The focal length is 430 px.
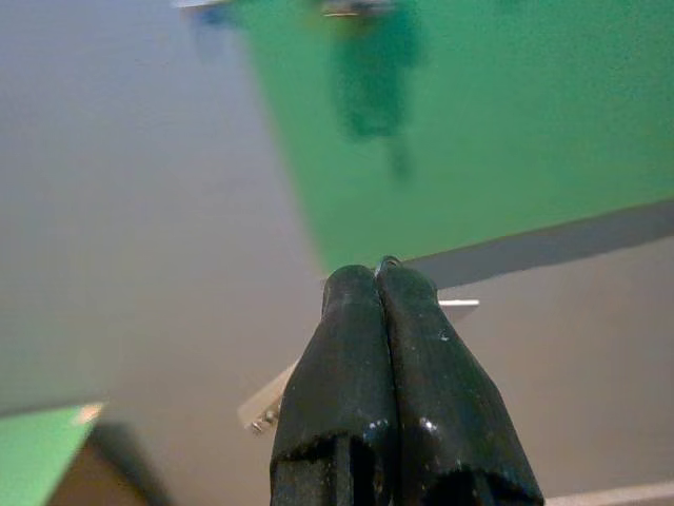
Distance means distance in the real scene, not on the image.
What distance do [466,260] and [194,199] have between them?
27.8 centimetres

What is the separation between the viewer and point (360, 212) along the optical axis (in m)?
0.40

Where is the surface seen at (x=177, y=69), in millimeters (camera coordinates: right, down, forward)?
(-127, -142, 332)

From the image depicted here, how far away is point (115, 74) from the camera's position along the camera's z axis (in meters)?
0.33

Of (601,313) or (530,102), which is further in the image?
(601,313)

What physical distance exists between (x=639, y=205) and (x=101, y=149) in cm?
49.8

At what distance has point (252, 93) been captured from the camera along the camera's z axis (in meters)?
0.34

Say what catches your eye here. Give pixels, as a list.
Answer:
- keys [265,400]

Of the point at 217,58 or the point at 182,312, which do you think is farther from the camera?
the point at 182,312

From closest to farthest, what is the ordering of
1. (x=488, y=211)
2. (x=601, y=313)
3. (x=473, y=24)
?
(x=473, y=24) < (x=488, y=211) < (x=601, y=313)

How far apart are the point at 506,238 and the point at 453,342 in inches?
15.75

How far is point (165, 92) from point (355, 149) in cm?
15.9

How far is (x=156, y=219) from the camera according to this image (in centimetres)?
41.3

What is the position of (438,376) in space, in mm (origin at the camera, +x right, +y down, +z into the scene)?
(14, 18, 60)

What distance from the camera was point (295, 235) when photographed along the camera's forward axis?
41.9cm

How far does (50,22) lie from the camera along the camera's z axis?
31.2cm

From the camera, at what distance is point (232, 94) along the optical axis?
342 mm

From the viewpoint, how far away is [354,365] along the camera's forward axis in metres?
0.06
